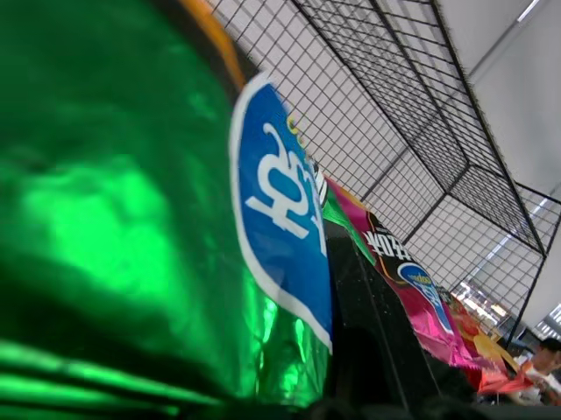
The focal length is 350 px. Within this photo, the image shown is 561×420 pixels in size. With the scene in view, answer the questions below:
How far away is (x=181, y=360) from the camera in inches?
2.40

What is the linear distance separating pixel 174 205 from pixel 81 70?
2.9cm

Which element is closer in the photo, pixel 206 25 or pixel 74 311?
pixel 74 311

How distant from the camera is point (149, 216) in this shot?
0.061 metres

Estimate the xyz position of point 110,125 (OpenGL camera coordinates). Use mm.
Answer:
(-30, 15, -60)

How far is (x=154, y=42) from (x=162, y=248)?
0.042 metres

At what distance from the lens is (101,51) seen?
0.063 m

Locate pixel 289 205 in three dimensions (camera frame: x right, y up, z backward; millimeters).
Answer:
(2, 1, -73)

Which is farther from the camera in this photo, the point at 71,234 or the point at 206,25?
the point at 206,25

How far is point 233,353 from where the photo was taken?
0.067 m

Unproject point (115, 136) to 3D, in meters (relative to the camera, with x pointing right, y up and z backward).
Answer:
(-0.029, 0.013, -0.060)

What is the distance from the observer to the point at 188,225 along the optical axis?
0.211 feet

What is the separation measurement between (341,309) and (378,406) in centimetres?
1.9

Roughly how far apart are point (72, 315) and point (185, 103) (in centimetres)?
4.4

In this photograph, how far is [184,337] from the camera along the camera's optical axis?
6.1cm

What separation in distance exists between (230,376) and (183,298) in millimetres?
18

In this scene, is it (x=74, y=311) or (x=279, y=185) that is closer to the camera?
(x=74, y=311)

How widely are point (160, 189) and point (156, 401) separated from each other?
0.123 ft

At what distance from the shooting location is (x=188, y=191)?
0.067 meters

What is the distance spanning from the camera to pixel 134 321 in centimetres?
5.7

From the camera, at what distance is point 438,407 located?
64 mm
